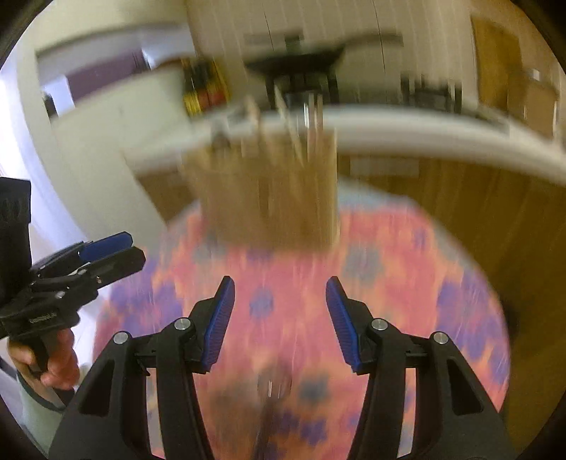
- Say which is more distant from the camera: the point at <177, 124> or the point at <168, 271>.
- the point at <177, 124>
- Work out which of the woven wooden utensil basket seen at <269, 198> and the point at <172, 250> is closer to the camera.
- the woven wooden utensil basket seen at <269, 198>
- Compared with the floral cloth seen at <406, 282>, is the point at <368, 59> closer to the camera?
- no
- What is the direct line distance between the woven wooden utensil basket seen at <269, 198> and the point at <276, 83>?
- about 0.567 m
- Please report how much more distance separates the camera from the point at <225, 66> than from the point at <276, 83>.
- about 0.188 m
